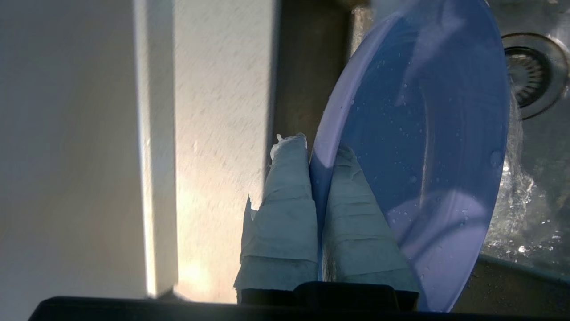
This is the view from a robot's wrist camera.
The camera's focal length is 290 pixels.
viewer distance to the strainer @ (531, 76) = 15.1 inches
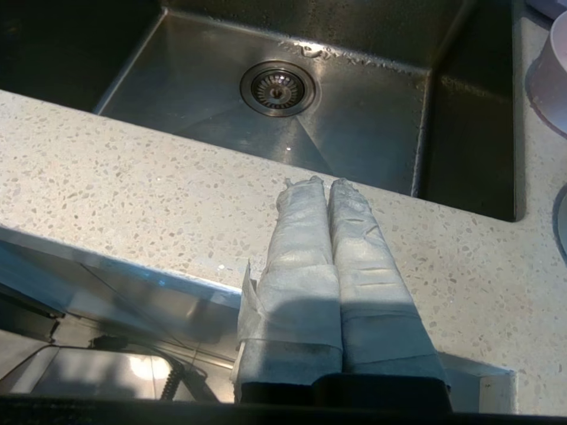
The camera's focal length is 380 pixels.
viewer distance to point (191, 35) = 25.5 inches
